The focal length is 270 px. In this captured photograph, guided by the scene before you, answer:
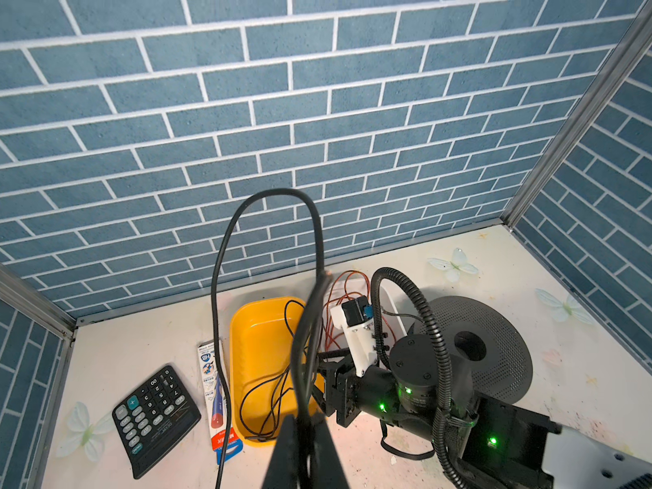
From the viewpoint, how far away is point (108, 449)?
0.42m

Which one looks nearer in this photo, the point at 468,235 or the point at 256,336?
the point at 256,336

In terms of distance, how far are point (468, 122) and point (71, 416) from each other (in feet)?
3.04

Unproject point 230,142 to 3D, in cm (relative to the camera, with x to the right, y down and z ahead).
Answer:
(-16.0, -15.5, 45.2)

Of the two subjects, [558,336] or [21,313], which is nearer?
[21,313]

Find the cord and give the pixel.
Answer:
[259,401]

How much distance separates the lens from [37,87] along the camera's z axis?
0.32 m

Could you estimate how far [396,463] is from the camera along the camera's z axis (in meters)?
0.44

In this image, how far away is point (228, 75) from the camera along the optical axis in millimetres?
390

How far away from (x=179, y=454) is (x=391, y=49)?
0.70m

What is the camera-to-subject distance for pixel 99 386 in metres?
0.48

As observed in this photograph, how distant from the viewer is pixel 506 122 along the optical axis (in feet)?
2.07

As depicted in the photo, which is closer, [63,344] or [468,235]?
[63,344]

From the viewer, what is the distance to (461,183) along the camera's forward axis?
0.72 metres

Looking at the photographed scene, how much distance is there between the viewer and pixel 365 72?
1.496 feet

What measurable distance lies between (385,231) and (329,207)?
8.06 inches

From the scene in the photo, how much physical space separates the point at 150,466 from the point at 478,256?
81.4cm

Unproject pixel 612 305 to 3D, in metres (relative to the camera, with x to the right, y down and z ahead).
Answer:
(0.648, 0.133, 0.680)
